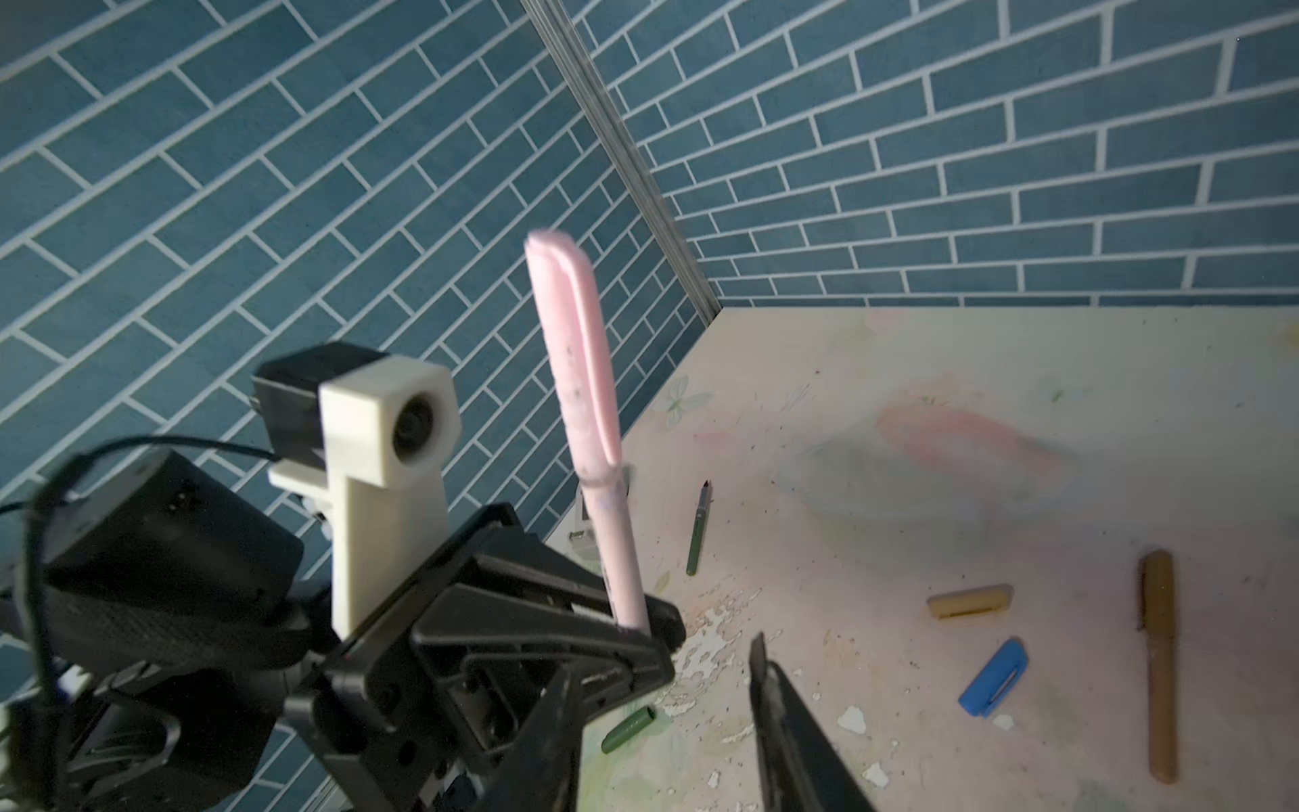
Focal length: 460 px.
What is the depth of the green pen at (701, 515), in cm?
56.1
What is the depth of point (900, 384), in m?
0.541
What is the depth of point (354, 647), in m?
0.145
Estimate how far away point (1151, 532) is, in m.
0.338
